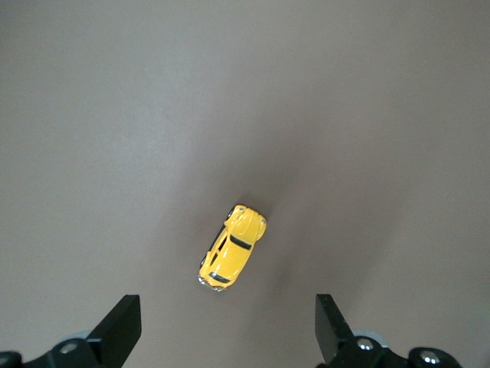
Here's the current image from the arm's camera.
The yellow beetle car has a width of 2 in.
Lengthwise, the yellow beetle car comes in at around 4 in.
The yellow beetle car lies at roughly 14 in from the camera.
